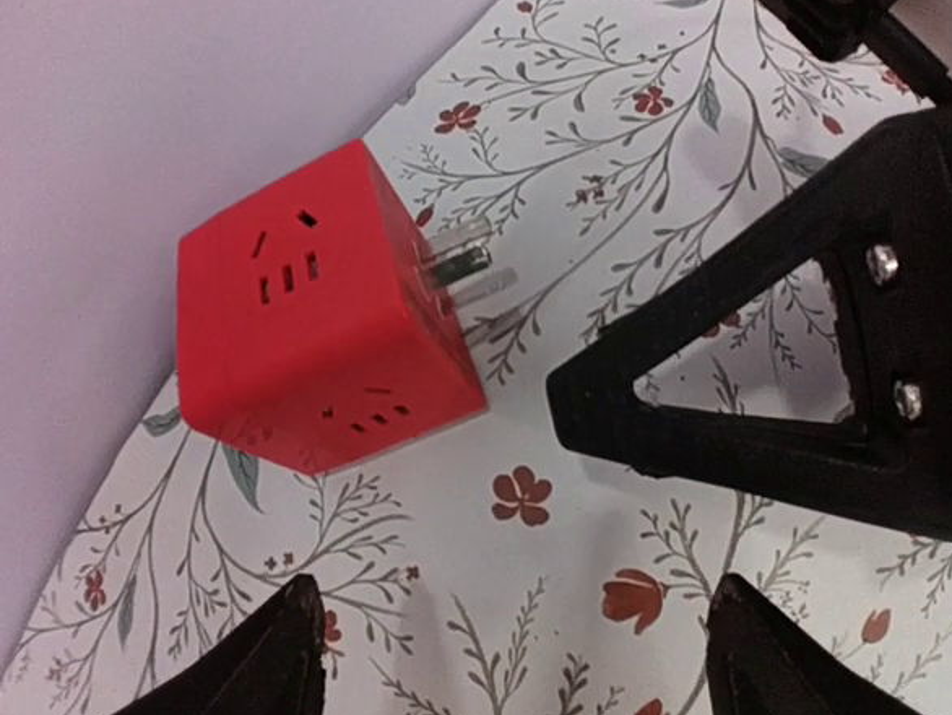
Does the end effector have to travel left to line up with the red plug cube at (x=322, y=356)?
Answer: yes
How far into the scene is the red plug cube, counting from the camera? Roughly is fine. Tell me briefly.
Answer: The camera is 10 cm from the red plug cube.
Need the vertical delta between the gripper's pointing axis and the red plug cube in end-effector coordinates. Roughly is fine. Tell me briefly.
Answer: I'd say 4 cm up.
